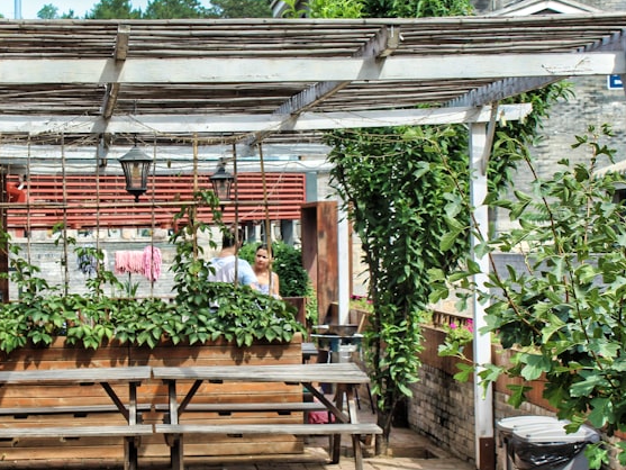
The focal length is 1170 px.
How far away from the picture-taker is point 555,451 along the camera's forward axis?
277 inches

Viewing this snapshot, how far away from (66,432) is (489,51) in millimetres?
4040

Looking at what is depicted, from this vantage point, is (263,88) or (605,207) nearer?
(605,207)

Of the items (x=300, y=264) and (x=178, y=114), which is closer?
(x=178, y=114)

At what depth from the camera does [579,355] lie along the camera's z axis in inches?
156

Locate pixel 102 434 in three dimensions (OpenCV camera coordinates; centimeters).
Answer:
(-153, 145, 840)

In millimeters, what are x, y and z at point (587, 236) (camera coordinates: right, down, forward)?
(984, 8, 4291)

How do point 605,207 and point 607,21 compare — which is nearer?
point 605,207

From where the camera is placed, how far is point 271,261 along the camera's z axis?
1090 centimetres

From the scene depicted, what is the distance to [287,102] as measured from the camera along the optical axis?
31.3 feet

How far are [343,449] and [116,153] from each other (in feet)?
13.9

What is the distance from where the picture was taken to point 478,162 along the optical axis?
9.38 metres

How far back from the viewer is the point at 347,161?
33.5 ft

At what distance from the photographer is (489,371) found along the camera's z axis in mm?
3937

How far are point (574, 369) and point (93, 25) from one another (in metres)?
3.71

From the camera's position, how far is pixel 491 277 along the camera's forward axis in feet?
13.2

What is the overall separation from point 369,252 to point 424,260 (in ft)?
1.96

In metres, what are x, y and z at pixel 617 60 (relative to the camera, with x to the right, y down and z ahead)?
(1.83, -1.05, 7.24)

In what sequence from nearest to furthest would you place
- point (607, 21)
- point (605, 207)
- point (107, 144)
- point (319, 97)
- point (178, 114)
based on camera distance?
point (605, 207) → point (607, 21) → point (319, 97) → point (178, 114) → point (107, 144)

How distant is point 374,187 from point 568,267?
19.7ft

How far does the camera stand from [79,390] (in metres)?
9.67

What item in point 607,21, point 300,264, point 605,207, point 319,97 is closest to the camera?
point 605,207

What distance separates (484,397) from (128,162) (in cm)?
376
